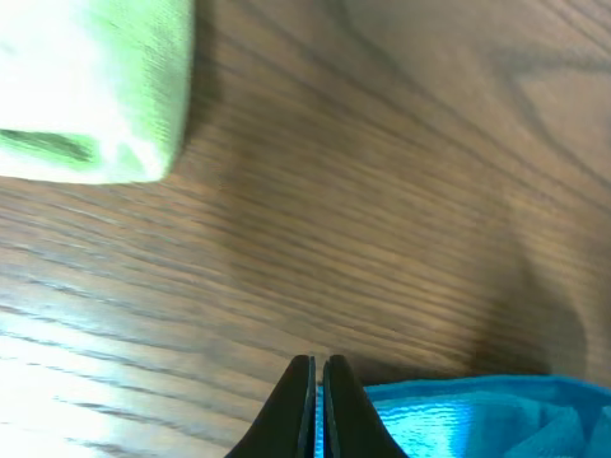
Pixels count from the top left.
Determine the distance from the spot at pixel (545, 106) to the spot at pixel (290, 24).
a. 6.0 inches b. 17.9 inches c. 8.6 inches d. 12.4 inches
a. 6.0 inches
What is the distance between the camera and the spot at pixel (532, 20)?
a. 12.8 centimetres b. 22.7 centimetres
b. 22.7 centimetres
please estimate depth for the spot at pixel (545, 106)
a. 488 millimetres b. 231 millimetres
b. 231 millimetres
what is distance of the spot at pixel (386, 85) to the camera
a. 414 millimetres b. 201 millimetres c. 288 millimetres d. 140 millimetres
b. 201 millimetres
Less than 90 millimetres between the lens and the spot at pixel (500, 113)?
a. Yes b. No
b. No
